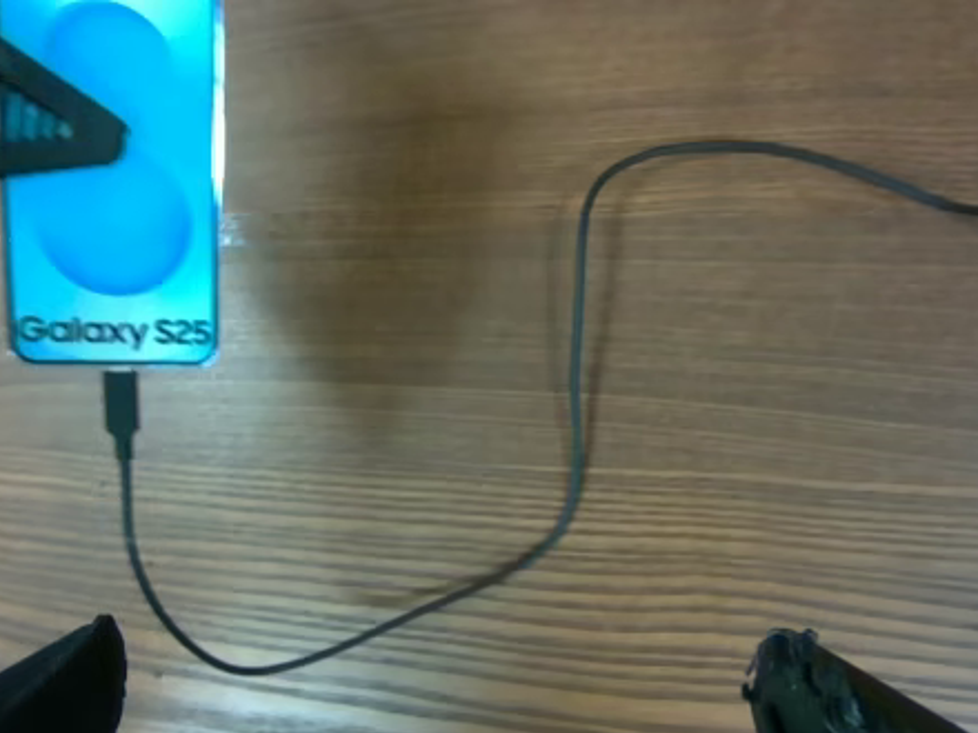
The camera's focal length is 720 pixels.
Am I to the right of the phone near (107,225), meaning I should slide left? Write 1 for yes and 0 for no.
1
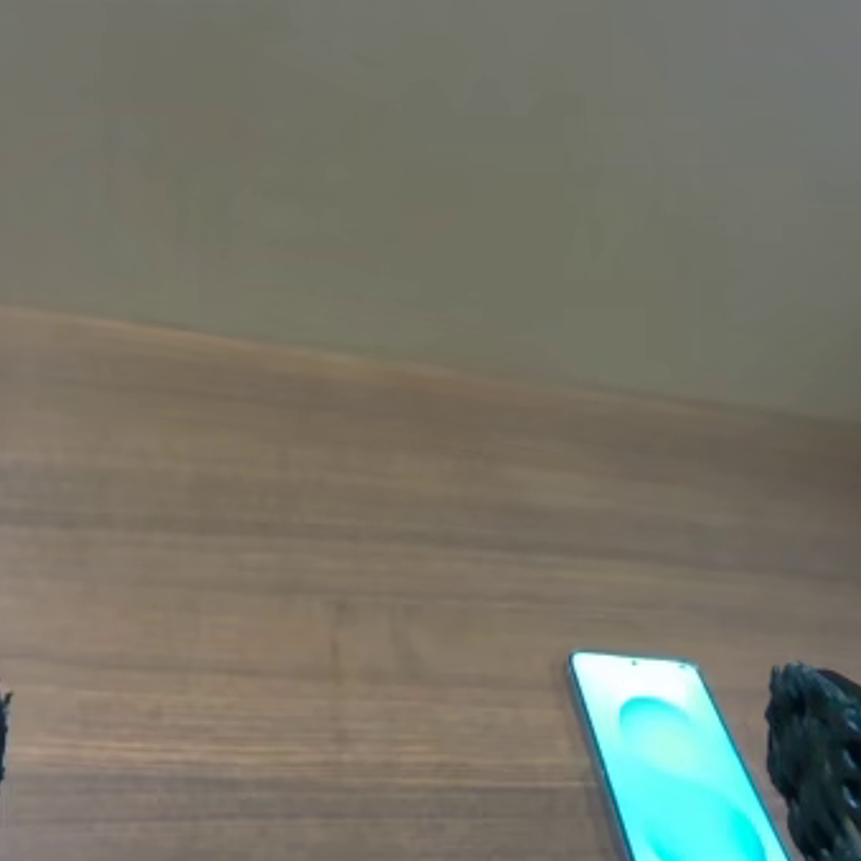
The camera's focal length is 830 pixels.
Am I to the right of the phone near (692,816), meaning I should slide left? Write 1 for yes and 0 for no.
0
